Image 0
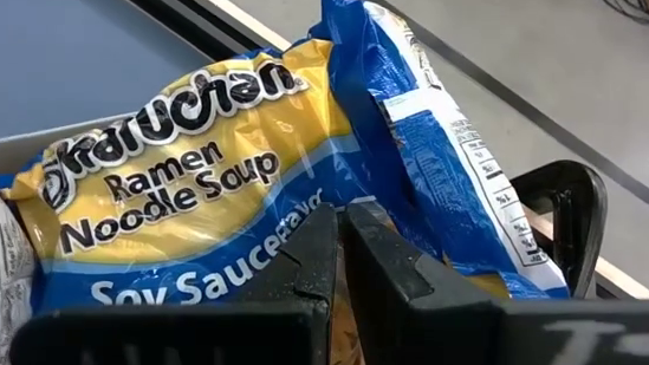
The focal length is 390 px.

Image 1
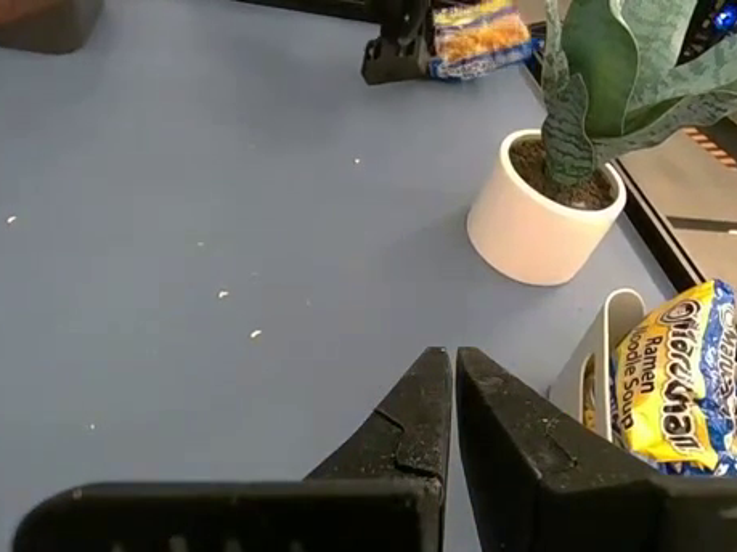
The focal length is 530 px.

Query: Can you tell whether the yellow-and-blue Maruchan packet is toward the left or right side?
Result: right
